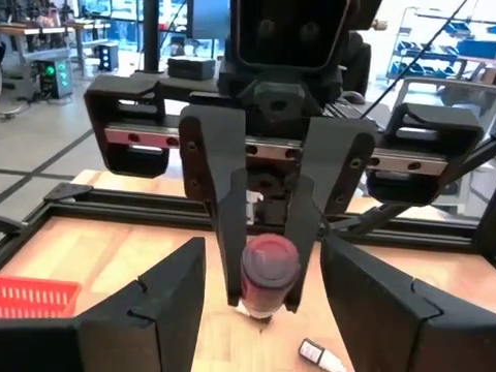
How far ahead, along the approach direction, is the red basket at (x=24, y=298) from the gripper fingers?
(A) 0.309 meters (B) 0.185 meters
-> B
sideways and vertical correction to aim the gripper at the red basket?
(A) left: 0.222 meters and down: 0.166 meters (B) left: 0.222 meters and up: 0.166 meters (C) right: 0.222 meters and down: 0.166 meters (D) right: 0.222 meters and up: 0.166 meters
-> A
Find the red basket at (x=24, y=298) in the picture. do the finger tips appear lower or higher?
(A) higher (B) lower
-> A
